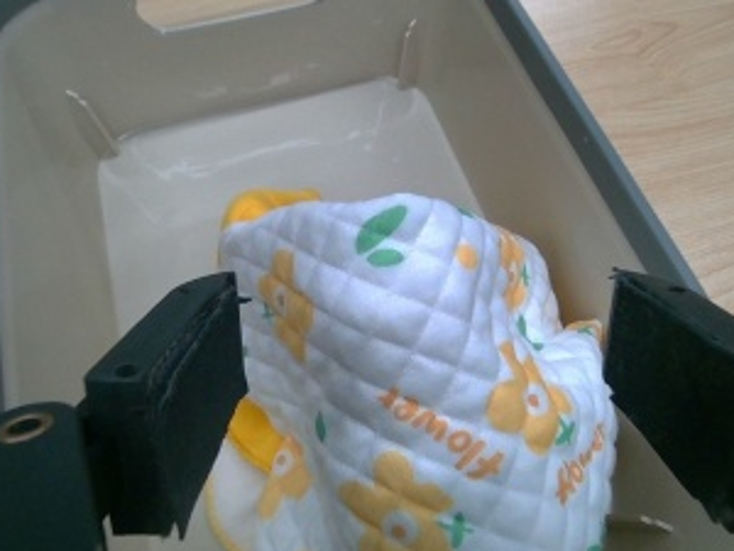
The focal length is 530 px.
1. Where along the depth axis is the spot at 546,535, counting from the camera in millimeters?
Roughly 126 mm.
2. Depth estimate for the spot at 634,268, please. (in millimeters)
165 mm, roughly.
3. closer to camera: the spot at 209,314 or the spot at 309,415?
The spot at 209,314 is closest.
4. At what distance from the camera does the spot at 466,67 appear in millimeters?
Somewhere near 237 mm.
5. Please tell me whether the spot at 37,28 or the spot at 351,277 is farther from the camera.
The spot at 37,28.
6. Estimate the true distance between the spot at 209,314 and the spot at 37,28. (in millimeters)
The distance is about 188 mm.
